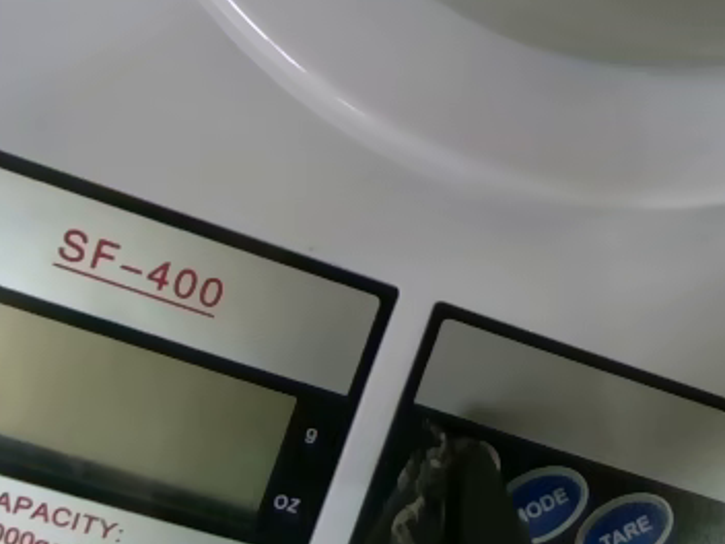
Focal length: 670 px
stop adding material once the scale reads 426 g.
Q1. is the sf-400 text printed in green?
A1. no, the sf-400 text is printed in red.

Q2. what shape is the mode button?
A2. it's an oval.

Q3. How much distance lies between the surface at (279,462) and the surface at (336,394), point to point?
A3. About 13 mm.

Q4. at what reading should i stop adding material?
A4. stop when the scale reads 426 g.

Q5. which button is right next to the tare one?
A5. the mode button is next to it, on its left.

